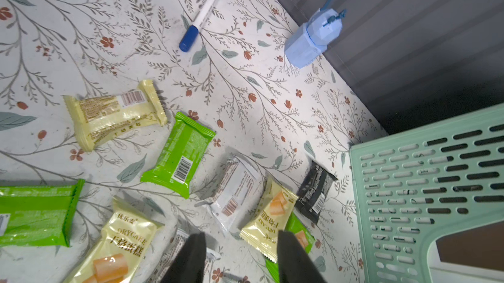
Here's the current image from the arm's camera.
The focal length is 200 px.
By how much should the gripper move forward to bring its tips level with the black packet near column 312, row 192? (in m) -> roughly 0.169 m
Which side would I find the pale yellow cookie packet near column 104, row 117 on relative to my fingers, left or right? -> left
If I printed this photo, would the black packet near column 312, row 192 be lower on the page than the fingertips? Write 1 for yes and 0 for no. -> 0
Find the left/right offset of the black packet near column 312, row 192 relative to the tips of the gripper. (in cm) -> 11.1 cm to the right
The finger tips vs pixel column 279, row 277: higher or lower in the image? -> higher
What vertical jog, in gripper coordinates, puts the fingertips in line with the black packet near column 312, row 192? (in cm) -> 13.1 cm down
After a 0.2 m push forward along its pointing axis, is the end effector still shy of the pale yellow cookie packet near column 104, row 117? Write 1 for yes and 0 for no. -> 0
